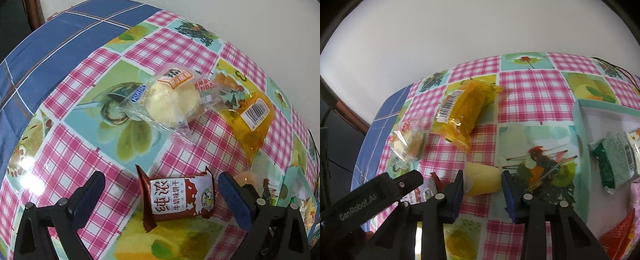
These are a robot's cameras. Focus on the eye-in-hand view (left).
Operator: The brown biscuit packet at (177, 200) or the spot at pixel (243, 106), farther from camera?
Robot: The spot at pixel (243, 106).
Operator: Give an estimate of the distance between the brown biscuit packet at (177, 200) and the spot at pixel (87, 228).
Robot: 10.1 cm.
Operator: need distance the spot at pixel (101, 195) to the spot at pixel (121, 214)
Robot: 2.7 cm.
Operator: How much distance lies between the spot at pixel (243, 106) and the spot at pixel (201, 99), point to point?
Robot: 6.1 cm.
